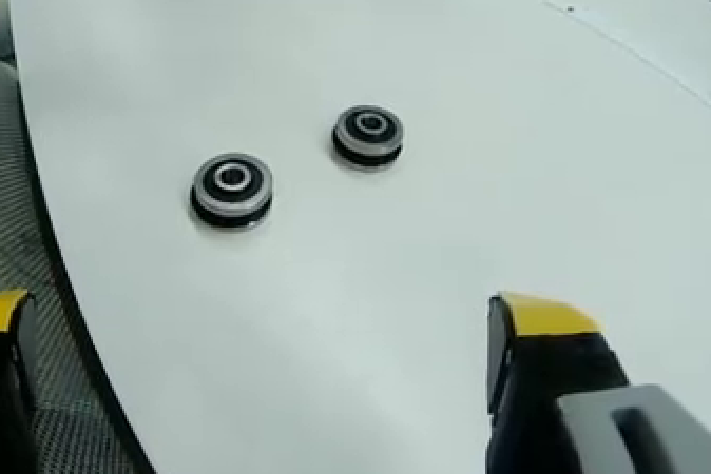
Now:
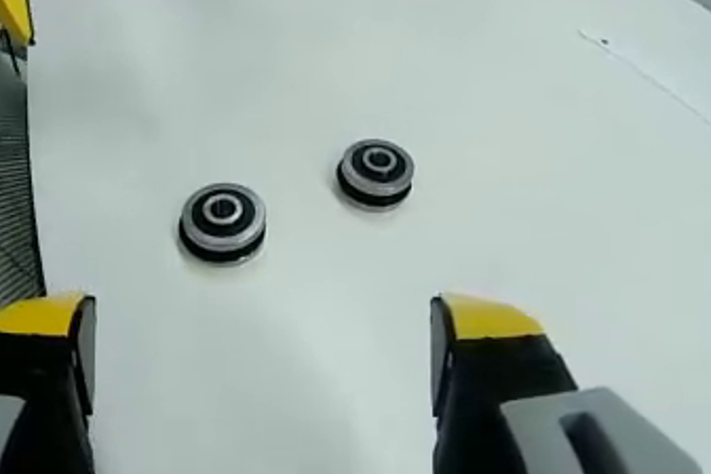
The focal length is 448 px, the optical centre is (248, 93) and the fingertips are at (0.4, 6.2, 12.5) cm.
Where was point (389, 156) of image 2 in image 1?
[380, 120]
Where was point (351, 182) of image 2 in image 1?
[346, 144]
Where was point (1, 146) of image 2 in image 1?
out of view
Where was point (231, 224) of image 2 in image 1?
[240, 190]
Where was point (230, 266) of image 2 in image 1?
[243, 231]
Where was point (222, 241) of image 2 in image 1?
[234, 206]
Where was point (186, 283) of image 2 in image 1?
[202, 250]
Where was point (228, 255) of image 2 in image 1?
[240, 220]
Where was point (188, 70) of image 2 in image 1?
[177, 51]
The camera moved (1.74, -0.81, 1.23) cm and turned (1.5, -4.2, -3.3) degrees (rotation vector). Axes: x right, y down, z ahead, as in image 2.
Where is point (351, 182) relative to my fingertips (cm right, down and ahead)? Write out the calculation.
Match in image 1: (346, 144)
Lens distortion: small
Corrected for the turn = (346, 144) rotated by (-1.5, 4.2, 3.3) degrees = (378, 164)
Parallax in x = 378 - 351 = 27 px
Pixels from centre = 378 - 248 = 130 px
Depth = (focal length × move right - pixels from centre × move ahead) / parallax = (448 × 1.74 - 130 × 1.23) / 27 = (779.52 - 159.9) / 27 = 619.62 / 27 = 22.9 cm
Right of the camera ≈ 5.5 cm
Down from the camera ≈ 4.7 cm
Offset = (right, down, depth) - fingertips = (5.5, 4.7, 22.9) - (0.4, 6.2, 12.5) = (5.1, -1.5, 10.4) cm
Would the fingertips close on that exact spot? no
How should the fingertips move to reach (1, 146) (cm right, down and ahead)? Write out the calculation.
Match in image 1: out of view, so can't triangulate
Depth ≈ 29.1 cm
Right of the camera ≈ -18.1 cm
Down from the camera ≈ 3.9 cm
Offset = (right, down, depth) - fingertips = (-18.1, 3.9, 29.1) - (0.4, 6.2, 12.5) = (-18.5, -2.3, 16.6) cm
Would the fingertips close on that exact spot? no
